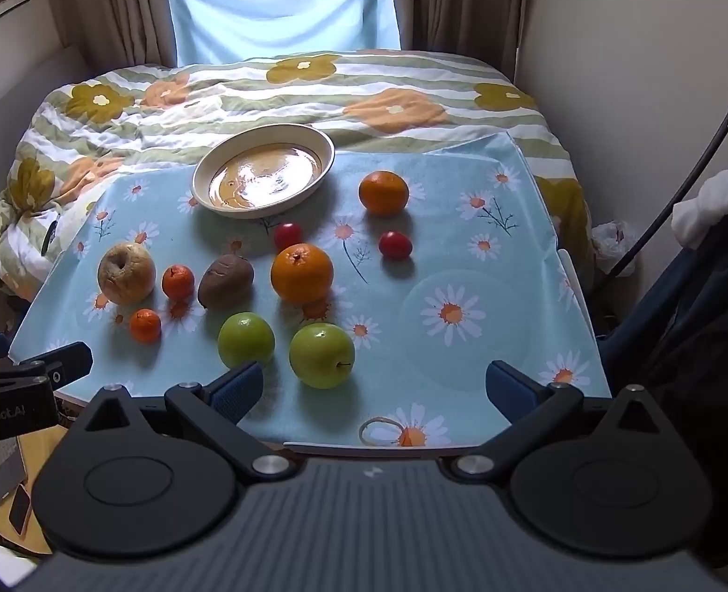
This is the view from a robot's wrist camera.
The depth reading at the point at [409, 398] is 28.9 centimetres.
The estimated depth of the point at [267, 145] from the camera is 48.5 centimetres.
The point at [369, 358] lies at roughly 31.2 centimetres from the camera.
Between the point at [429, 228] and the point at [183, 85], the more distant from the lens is the point at [183, 85].
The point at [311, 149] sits 47.0 centimetres from the camera.
